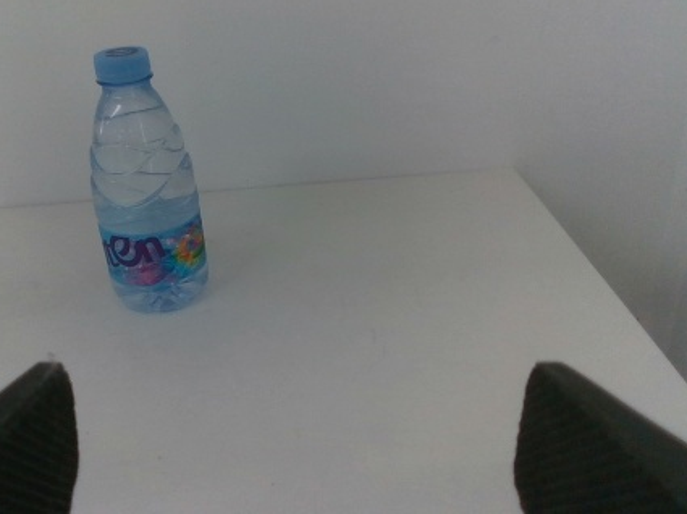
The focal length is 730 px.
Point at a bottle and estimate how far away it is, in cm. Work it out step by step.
Pixel: (141, 176)
Edge pixels: (115, 49), (168, 310)
Apparent span = sqrt((168 - 115)^2 + (310 - 49)^2) = 266 px
Physical span ≈ 16.9 cm
Depth = focal length * physical span / apparent span = 730 * 16.9 / 266 = 46.4 cm
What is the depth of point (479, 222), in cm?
57.4
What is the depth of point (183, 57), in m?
0.602
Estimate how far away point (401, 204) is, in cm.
61.1
